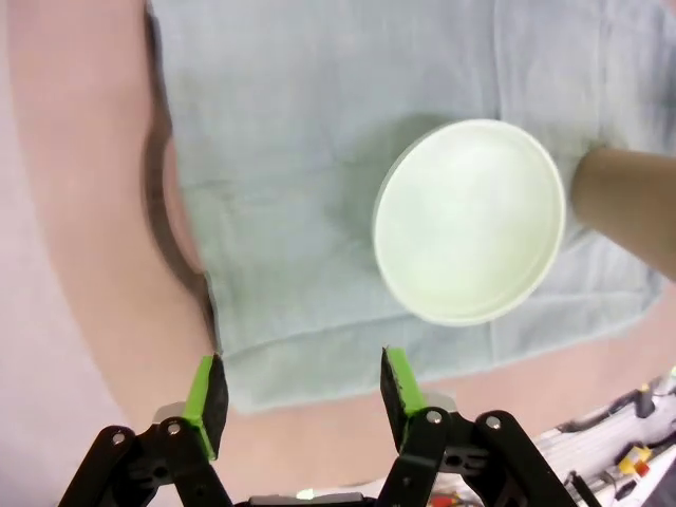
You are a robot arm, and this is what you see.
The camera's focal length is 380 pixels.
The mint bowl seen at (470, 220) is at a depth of 23.8 centimeters.
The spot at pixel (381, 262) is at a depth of 22.9 centimeters.
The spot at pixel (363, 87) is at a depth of 20.5 centimeters.
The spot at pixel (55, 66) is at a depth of 17.6 centimeters.
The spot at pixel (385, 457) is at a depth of 33.2 centimeters.
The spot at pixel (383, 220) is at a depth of 22.4 centimeters.
